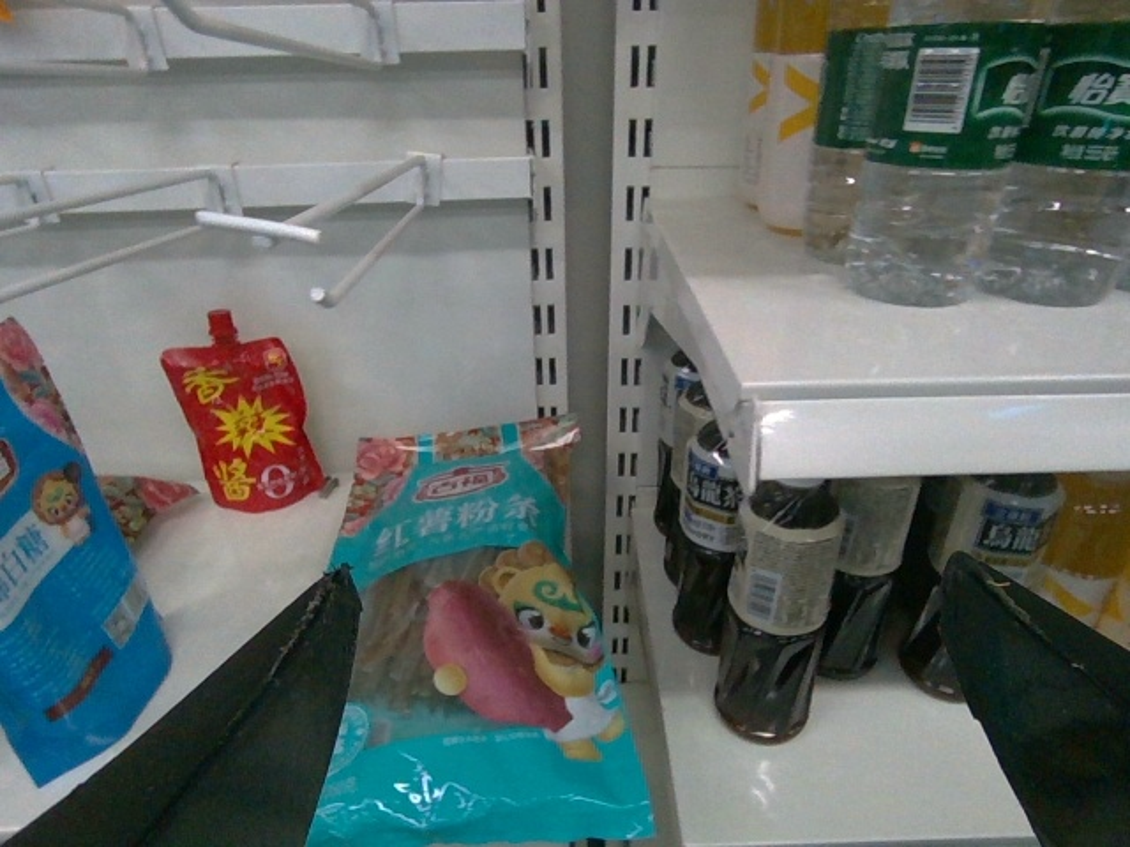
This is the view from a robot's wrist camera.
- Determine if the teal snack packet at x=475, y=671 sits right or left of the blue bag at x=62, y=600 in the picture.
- right
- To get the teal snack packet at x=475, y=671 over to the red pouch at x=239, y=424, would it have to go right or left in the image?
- left
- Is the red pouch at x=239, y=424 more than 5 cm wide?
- yes
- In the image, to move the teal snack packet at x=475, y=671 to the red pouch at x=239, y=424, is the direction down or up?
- up
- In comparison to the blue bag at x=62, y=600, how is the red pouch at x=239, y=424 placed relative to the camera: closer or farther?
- farther
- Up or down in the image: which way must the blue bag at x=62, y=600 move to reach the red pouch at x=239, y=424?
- up
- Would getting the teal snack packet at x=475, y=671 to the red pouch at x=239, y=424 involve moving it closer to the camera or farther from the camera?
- farther
